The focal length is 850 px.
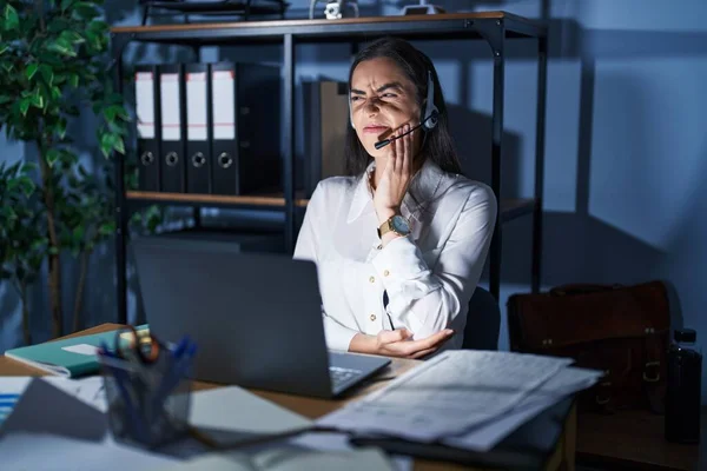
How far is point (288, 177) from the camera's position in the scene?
2.26m

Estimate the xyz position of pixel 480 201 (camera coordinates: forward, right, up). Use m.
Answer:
(1.79, 0.27, 0.07)

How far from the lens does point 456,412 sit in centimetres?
91

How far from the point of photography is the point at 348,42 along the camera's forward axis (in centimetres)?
259

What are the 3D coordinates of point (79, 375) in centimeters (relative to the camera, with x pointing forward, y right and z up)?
(119, -39, -20)

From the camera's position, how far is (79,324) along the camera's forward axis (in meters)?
3.04

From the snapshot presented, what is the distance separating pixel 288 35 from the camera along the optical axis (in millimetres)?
2221

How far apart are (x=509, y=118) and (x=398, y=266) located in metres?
0.94

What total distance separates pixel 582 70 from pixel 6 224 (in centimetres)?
180

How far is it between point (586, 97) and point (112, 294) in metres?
1.77

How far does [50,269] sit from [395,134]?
1.52m

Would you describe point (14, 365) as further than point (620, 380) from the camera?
No

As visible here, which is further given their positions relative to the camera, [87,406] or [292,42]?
[292,42]

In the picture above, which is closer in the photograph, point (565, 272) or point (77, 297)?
point (565, 272)

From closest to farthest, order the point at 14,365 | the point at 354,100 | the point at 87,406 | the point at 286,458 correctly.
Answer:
1. the point at 286,458
2. the point at 87,406
3. the point at 14,365
4. the point at 354,100

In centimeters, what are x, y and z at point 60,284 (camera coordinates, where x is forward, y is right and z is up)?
(286, -99, -17)

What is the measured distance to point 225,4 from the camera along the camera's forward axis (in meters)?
2.36

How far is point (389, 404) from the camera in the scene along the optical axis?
969mm

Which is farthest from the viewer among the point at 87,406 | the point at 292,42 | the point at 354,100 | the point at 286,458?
the point at 292,42

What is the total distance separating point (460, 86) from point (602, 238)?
23.5 inches

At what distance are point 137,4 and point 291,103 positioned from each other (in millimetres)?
898

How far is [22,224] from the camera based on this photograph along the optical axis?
2.88m

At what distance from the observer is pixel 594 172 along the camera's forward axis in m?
2.35
